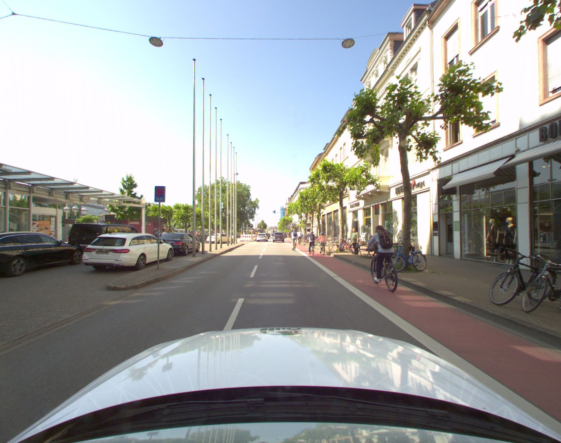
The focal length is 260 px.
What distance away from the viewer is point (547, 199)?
9084 mm

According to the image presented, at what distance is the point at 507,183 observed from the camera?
13330 mm

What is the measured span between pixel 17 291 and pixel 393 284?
10089 millimetres

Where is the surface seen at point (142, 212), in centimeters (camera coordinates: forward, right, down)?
(2311, -1255, -74)

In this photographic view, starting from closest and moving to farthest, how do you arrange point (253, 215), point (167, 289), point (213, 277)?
point (167, 289) < point (213, 277) < point (253, 215)

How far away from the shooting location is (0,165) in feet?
36.2

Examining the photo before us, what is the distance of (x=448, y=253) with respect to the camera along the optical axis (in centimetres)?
1470

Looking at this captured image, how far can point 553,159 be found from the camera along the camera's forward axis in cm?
914

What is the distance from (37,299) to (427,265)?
13.3 meters

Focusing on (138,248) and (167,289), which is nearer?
(167,289)

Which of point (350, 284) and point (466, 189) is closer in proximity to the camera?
point (350, 284)

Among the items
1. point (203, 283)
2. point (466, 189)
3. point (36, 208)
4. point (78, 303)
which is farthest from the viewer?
point (36, 208)

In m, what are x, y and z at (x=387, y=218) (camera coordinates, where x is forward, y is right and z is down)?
(22.52, 9.31, -0.26)

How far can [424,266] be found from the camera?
1068 centimetres

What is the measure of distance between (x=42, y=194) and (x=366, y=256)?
65.9 ft

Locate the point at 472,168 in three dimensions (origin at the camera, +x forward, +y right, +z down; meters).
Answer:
(12.43, 9.11, -2.50)

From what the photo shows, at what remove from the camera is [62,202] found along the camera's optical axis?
58.4 ft

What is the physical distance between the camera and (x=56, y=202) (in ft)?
57.9

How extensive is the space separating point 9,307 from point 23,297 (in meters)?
0.80

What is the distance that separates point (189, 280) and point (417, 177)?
15487 mm

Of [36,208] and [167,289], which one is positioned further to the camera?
[36,208]

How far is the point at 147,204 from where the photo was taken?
27204mm

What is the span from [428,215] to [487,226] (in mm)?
3131
